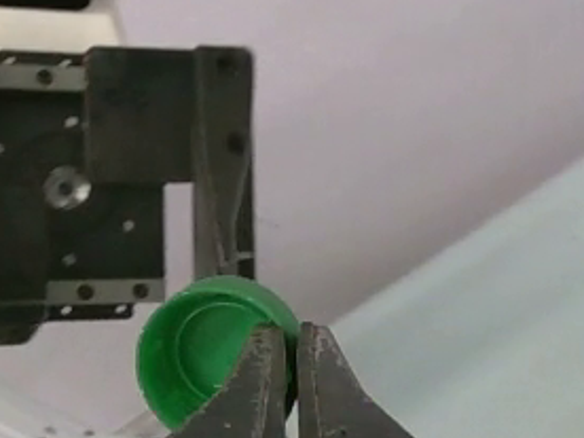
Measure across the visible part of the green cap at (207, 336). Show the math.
Real span ≈ 3.0 cm
Opposite edges: (140, 387), (269, 291)
Apparent span = sqrt((269 - 140)^2 + (387 - 291)^2) = 161 px
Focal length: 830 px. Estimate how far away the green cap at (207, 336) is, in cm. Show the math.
Distance from the camera = focal length * real span / apparent span = 830 * 3.0 / 161 = 15.5 cm
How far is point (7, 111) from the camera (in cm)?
30.5
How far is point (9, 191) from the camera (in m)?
0.297
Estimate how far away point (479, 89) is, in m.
0.856
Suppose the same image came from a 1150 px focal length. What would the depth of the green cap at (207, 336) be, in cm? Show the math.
Distance from the camera = focal length * real span / apparent span = 1150 * 3.0 / 161 = 21.4 cm
